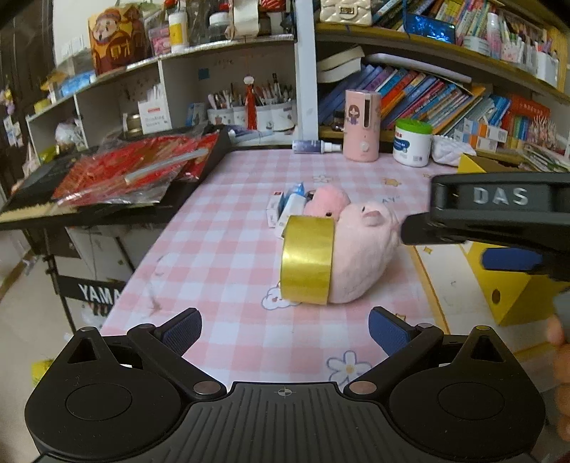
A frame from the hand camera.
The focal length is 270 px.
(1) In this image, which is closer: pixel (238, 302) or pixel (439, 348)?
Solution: Pixel (439, 348)
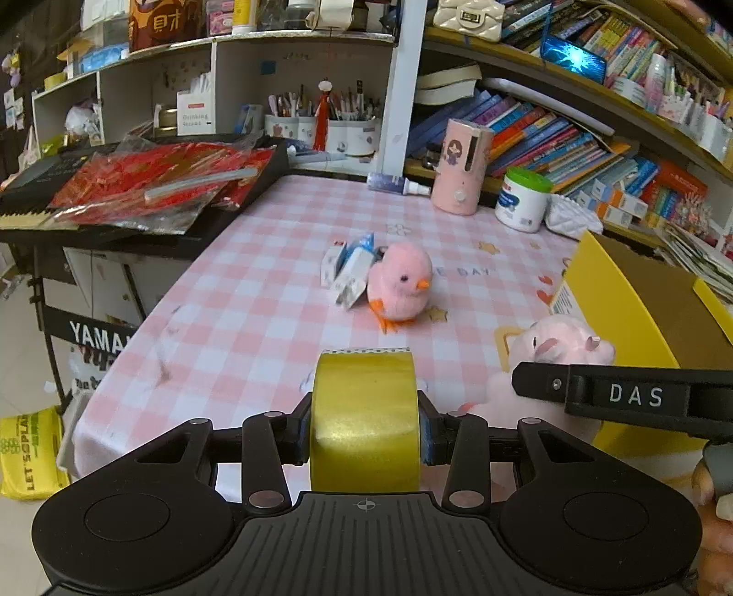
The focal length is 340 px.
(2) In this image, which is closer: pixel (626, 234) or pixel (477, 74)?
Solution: Pixel (477, 74)
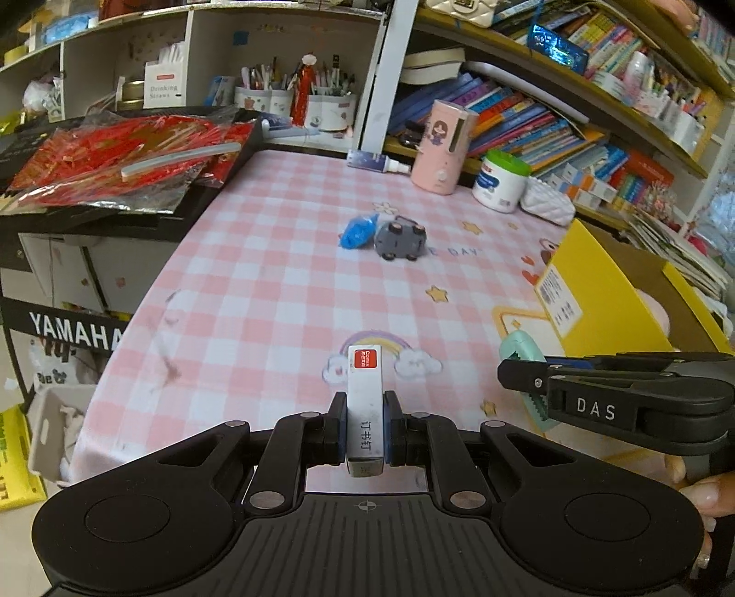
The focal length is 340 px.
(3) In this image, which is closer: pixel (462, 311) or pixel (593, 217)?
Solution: Pixel (462, 311)
